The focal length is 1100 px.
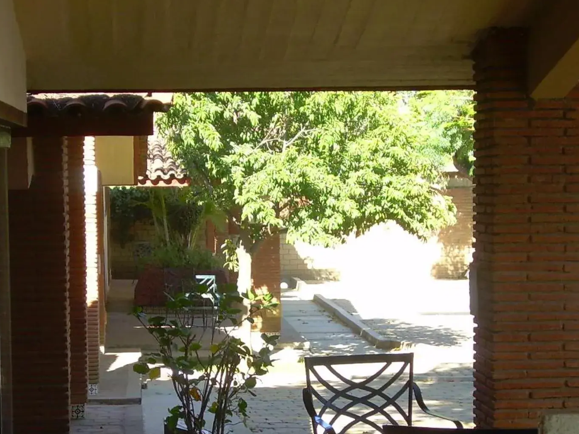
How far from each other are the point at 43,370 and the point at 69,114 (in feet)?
5.72

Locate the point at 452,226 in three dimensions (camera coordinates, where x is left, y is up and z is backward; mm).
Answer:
(-4512, -279, -30556)

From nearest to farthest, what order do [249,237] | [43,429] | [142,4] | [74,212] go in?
[142,4], [43,429], [74,212], [249,237]

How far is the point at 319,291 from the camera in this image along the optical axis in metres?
27.7

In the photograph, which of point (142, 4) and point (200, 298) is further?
point (200, 298)

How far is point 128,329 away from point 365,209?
6049 millimetres

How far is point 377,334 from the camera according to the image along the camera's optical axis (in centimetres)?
1869

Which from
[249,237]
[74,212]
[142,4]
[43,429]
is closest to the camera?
[142,4]

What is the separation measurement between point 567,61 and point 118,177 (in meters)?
10.3

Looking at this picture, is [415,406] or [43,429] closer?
[43,429]

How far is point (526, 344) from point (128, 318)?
50.8 ft

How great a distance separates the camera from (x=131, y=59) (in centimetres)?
693

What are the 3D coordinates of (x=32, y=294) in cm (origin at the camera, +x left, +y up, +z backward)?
(177, -53, -757)

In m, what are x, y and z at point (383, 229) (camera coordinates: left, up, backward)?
(-2.50, -0.35, -29.32)

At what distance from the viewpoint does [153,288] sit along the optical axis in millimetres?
21019

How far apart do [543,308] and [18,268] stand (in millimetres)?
3534

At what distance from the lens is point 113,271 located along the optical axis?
3019cm

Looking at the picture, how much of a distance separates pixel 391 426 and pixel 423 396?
904 cm

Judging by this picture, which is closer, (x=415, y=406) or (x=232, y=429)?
(x=232, y=429)

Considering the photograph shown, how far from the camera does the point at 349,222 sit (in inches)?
614

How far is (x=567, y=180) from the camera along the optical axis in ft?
21.3

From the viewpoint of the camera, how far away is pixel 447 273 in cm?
3091

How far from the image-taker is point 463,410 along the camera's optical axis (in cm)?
1215
